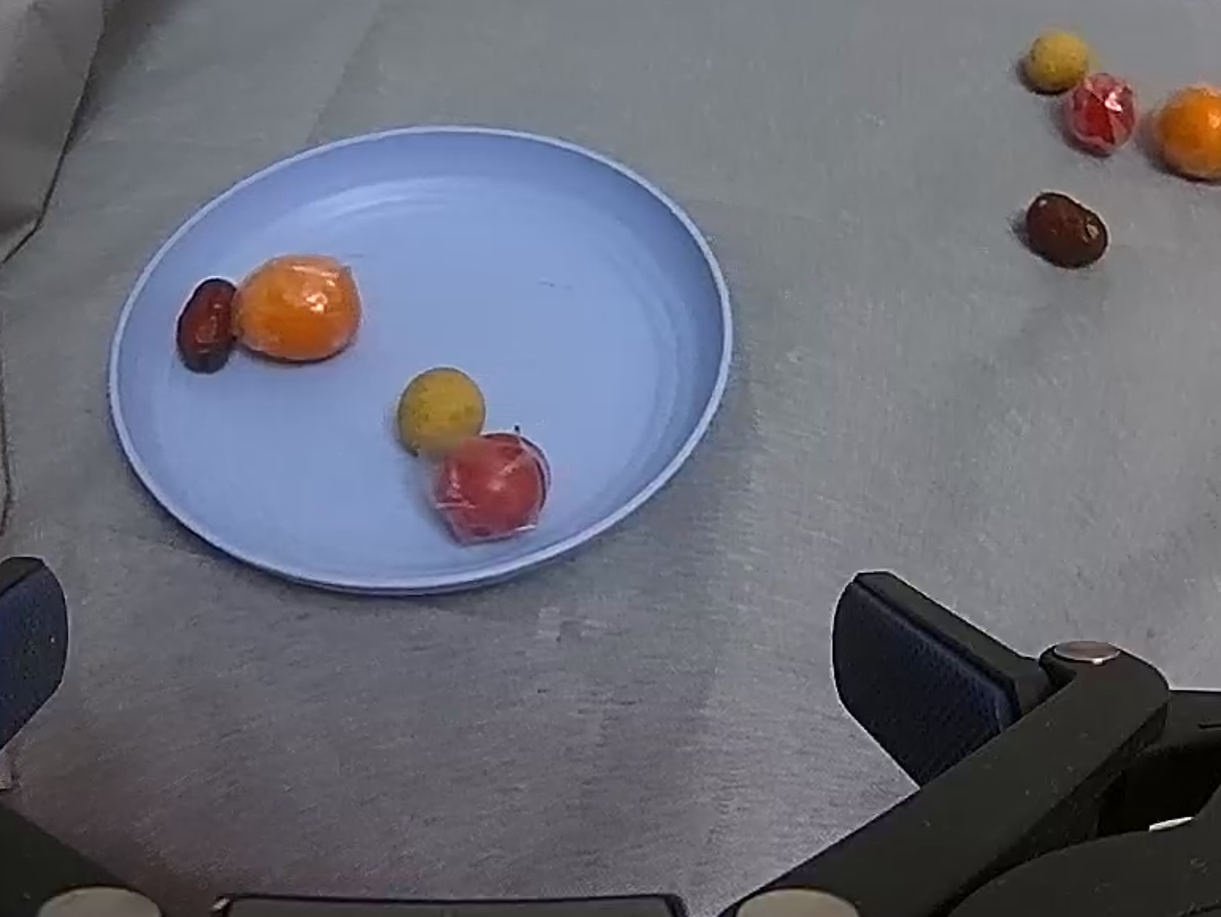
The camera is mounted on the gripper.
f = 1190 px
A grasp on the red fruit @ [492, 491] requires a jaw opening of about 3 cm.
